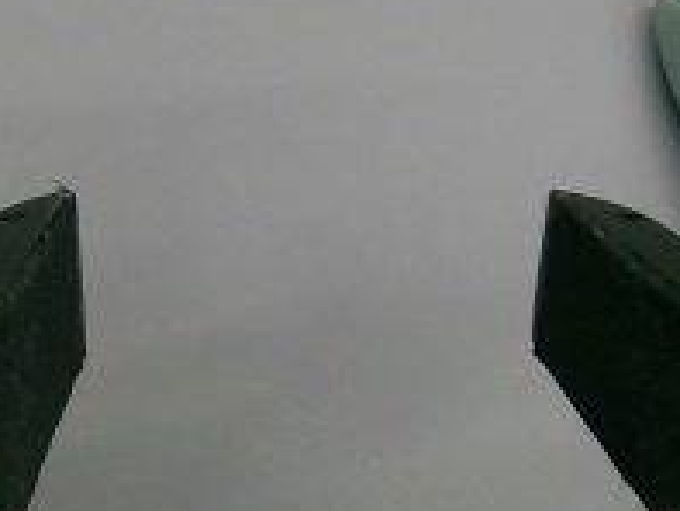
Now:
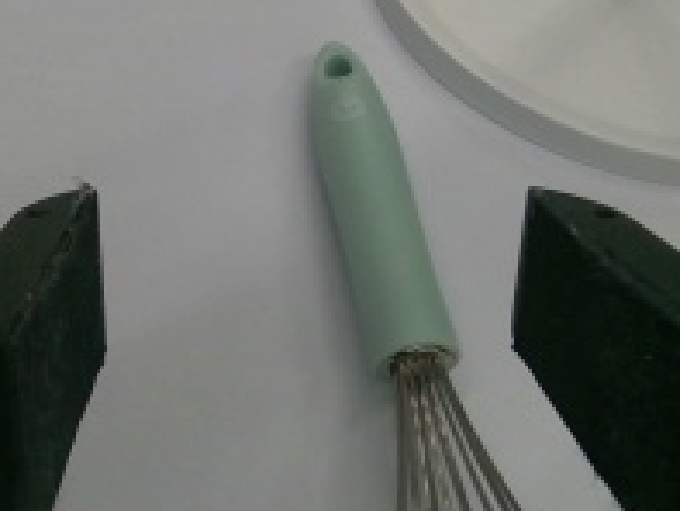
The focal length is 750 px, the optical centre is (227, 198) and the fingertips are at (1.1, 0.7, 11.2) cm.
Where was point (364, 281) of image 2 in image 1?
out of view
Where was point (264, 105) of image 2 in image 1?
[597, 25]
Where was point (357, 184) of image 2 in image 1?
out of view
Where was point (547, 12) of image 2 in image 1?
out of view
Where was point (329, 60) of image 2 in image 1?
out of view
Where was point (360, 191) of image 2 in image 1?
out of view
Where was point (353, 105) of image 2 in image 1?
out of view
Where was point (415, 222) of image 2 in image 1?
out of view
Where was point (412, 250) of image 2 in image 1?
out of view
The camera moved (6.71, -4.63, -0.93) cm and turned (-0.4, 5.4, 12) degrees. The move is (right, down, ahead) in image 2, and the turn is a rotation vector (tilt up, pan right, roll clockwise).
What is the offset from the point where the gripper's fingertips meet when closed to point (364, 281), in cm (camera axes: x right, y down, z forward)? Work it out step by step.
Same point in image 1: out of view, so can't triangulate
Estimated depth ≈ 19.1 cm
Right of the camera = (x − centre x) × depth ÷ focal length = (364 − 227) × 19.1 ÷ 750 = 3.5 cm
Down from the camera = (y − centre y) × depth ÷ focal length = (281 − 198) × 19.1 ÷ 750 = 2.1 cm
From the fingertips = (right, down, depth) − fingertips = (3.5, 2.1, 19.1) − (1.1, 0.7, 11.2) = (2.4, 1.4, 7.9) cm
If I closed now, would that point be between the fingertips? no
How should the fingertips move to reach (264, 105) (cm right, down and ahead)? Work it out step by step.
Same point in image 1: (597, 25)
Lens distortion: small
Corrected for the turn = (597, 25) rotated by (0.4, -5.4, -12) degrees = (472, -37)
Disparity in x = 472 − 264 = 208 px
Pixels from centre = 472 − 227 = 245 px
Depth = (focal length × move right − pixels from centre × move ahead) ÷ disparity = (750 × 6.71 − 245 × (-0.93)) ÷ 208 = (5032.5 − (-227.85)) ÷ 208 = 5260.35 ÷ 208 = 25.3 cm
Right of the camera = (x − centre x) × depth ÷ focal length = (264 − 227) × 25.3 ÷ 750 = 1.2 cm
Down from the camera = (y − centre y) × depth ÷ focal length = (105 − 198) × 25.3 ÷ 750 = -3.1 cm
From the fingertips = (right, down, depth) − fingertips = (1.2, -3.1, 25.3) − (1.1, 0.7, 11.2) = (0.1, -3.8, 14.1) cm
If I closed now, would that point be between the fingertips? no
